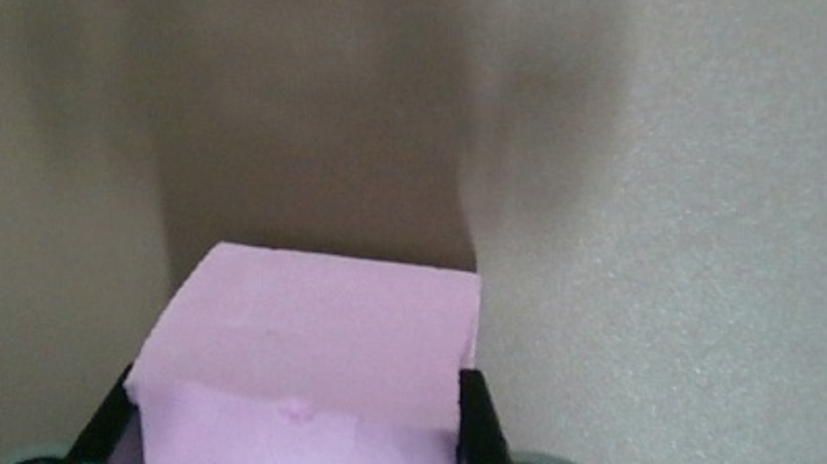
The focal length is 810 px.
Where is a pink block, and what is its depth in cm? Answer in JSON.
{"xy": [295, 375], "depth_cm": 13.7}
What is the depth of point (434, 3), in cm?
17.1
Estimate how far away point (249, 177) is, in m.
0.189
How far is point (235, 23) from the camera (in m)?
0.181
